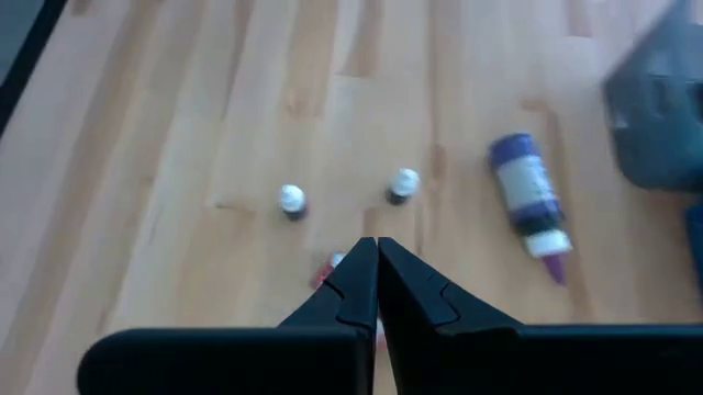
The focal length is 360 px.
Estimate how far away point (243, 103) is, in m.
0.322
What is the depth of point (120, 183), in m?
0.292
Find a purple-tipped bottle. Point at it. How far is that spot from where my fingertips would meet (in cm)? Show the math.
Where the fingertips would meet: at (383, 257), depth ≈ 10.9 cm
Purple-tipped bottle: at (533, 204), depth ≈ 26.7 cm
Forward = object depth - fingertip depth = 26.7 - 10.9 = 15.8 cm
Right of the fingertips ≈ 12.8 cm
Down from the fingertips ≈ -1.2 cm
Distance = sqrt(forward^2 + right^2 + down^2) = sqrt(15.8^2 + 12.8^2 + (-1.2)^2) = 20.4 cm
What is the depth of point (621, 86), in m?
0.314
